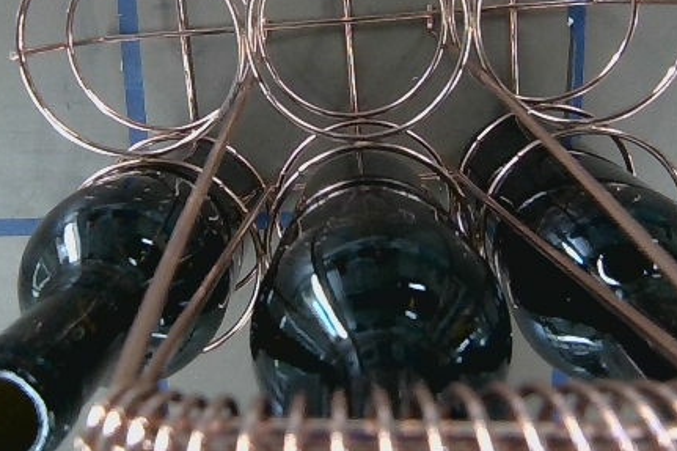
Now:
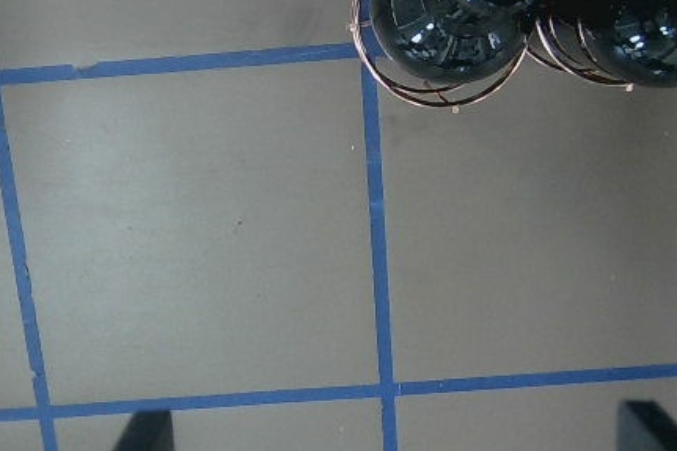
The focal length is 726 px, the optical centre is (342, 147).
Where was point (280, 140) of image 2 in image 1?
hidden
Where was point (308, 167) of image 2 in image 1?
hidden
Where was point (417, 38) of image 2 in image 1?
hidden
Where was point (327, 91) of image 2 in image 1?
hidden
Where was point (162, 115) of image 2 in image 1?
out of view
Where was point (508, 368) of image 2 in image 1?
out of view
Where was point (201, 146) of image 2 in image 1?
out of view
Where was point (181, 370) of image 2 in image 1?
out of view
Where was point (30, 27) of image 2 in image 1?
out of view
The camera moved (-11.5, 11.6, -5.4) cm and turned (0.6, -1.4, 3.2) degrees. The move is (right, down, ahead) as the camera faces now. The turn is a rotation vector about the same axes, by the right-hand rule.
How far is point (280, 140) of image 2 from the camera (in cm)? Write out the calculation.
Same point in image 1: hidden, so can't triangulate
Estimated depth ≈ 47.8 cm
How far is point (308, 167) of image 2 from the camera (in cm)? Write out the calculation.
Same point in image 1: hidden, so can't triangulate
Estimated depth ≈ 48.1 cm
